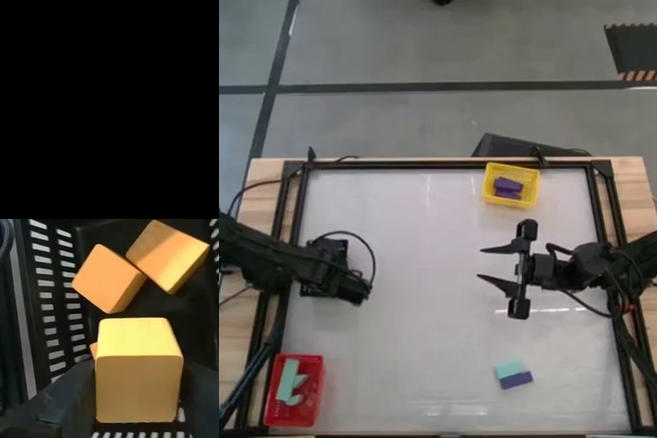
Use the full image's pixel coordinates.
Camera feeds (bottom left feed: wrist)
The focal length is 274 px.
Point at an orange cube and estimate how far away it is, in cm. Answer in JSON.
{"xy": [138, 369], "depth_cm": 9.1}
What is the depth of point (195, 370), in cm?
9.1
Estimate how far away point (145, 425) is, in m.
0.158
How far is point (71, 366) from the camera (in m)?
0.170
